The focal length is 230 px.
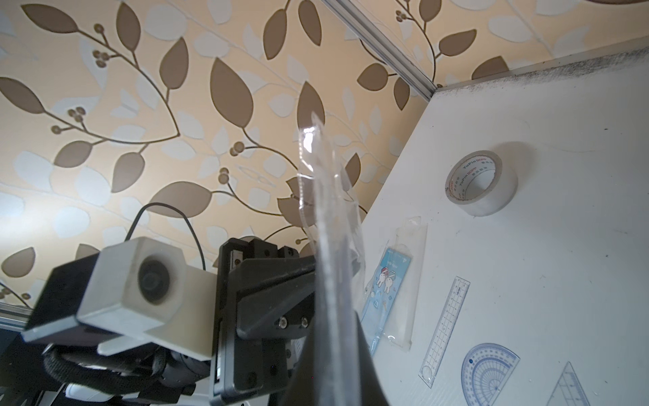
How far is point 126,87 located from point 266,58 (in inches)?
13.01

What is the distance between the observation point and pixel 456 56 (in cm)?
54.4

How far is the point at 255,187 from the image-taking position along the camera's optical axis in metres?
0.660

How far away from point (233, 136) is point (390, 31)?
49.7cm

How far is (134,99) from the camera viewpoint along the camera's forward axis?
0.537 m

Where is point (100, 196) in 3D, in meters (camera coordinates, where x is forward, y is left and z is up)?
(0.564, 0.572, 0.006)

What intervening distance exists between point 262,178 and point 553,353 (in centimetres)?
64.2

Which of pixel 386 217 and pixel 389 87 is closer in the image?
pixel 386 217

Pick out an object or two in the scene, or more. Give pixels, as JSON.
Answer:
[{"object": "tape roll", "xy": [481, 183]}]

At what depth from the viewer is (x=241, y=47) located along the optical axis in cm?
57.2

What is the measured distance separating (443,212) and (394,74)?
45.4cm

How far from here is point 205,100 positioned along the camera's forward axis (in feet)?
1.895

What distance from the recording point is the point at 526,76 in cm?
42.4

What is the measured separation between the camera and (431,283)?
0.418 m

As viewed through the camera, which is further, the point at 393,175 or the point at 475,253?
the point at 393,175

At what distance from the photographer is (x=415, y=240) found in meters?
0.493

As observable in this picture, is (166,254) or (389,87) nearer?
(166,254)

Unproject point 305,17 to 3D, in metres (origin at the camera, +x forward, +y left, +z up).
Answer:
(0.597, 0.066, 0.445)
